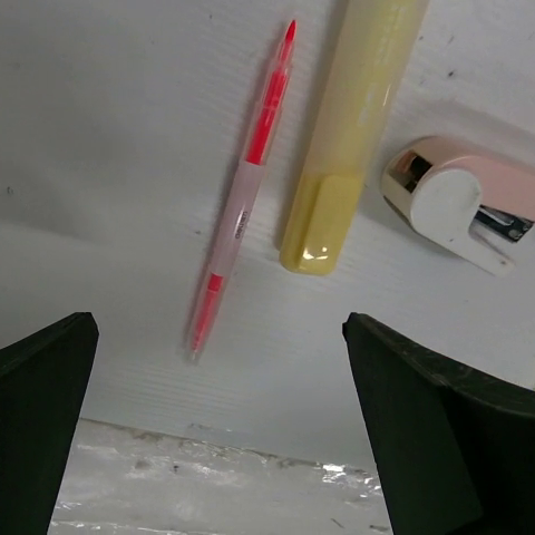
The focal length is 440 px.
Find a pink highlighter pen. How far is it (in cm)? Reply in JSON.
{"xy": [252, 166], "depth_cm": 16.0}
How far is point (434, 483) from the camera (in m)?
0.082
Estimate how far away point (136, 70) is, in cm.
14.0
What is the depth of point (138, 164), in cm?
15.7
